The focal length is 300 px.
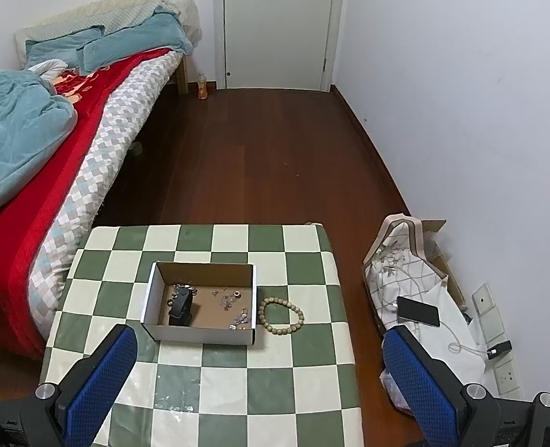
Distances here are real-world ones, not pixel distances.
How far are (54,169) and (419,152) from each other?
137.9 cm

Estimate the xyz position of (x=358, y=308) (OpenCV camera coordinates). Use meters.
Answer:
(0.308, 0.306, 1.027)

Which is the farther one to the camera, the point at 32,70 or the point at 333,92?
the point at 333,92

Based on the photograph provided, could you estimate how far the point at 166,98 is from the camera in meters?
2.127

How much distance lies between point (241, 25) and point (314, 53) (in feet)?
2.011

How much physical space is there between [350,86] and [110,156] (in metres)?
1.719

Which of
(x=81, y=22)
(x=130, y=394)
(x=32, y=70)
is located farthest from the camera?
(x=81, y=22)

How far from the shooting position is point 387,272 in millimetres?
882

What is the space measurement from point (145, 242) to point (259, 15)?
1.998 meters

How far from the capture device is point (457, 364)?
62.9 cm

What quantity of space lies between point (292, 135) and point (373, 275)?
1169 mm

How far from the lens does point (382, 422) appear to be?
739 millimetres

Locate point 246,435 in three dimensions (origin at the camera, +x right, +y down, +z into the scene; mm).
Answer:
(-40, 323, 369)

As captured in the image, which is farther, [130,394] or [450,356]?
[450,356]

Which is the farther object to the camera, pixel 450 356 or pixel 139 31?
pixel 139 31

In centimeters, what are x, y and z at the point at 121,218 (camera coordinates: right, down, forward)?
(-70.1, -2.9, 123.7)

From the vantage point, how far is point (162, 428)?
359 mm

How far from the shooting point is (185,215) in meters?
1.275

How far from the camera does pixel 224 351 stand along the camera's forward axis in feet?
1.525

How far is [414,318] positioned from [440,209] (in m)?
0.478

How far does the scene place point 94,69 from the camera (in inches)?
55.24

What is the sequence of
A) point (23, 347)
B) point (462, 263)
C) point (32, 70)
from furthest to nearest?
point (32, 70)
point (462, 263)
point (23, 347)

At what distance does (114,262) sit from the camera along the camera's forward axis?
566mm
